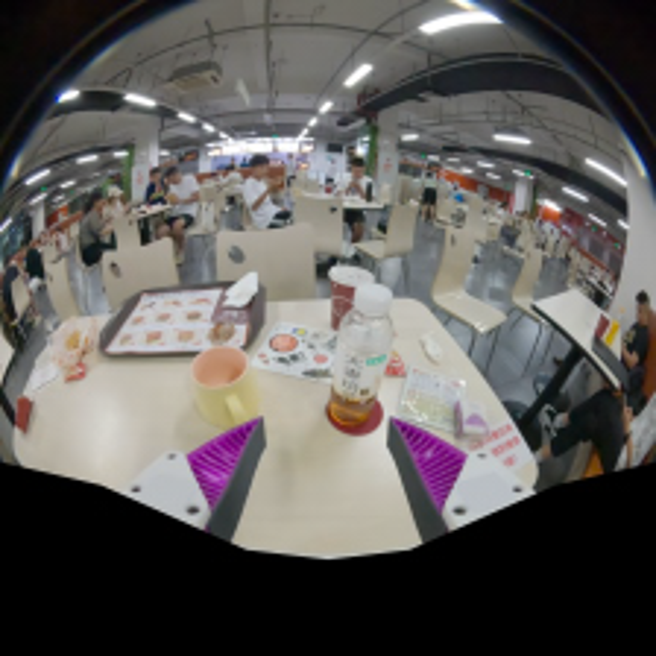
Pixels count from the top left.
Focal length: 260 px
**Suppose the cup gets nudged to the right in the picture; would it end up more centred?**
yes

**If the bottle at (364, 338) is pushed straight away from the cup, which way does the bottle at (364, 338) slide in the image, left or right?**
right

